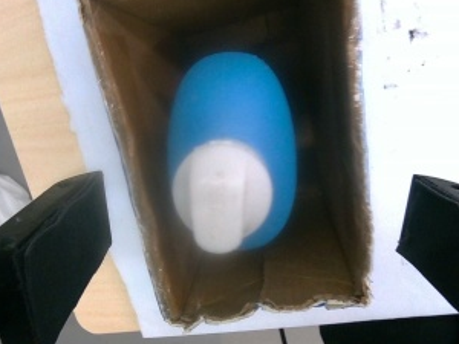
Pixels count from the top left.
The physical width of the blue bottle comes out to 0.049 m.
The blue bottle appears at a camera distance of 0.104 m.
